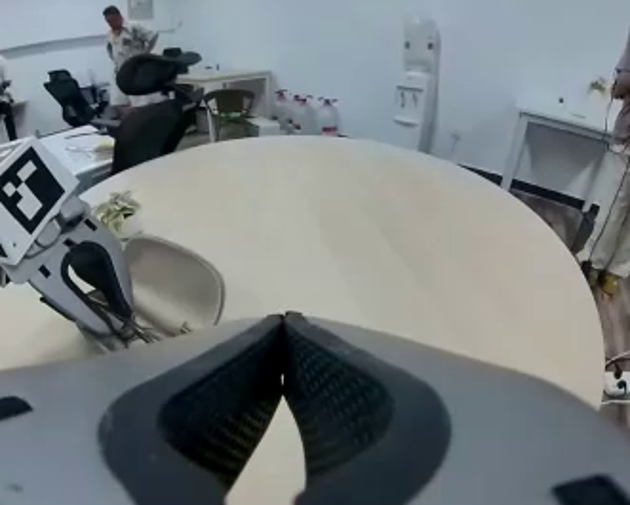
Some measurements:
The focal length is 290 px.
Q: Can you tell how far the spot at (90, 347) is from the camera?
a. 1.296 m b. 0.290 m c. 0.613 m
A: b
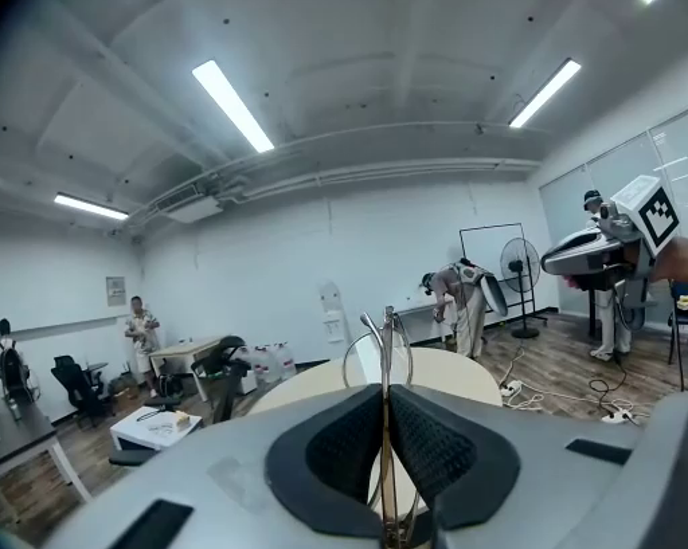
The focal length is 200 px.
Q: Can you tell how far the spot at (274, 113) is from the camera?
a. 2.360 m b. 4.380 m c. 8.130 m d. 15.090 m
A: a
